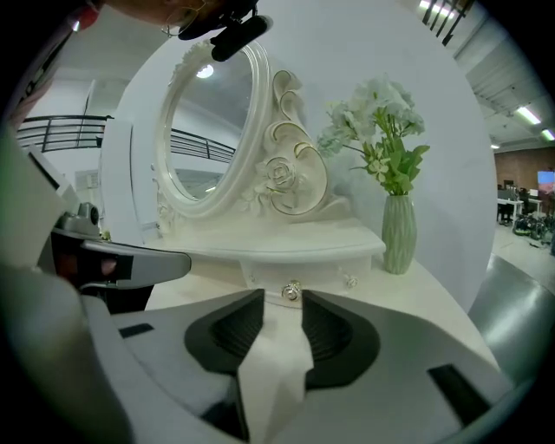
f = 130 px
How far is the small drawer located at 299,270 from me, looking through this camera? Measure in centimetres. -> About 13.4cm
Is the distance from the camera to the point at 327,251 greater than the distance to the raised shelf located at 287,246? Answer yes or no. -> No
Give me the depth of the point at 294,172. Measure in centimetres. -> About 21.2cm
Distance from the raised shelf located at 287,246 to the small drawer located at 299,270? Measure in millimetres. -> About 30mm
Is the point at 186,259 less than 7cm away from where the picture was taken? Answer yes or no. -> No
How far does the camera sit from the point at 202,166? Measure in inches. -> About 133.1in
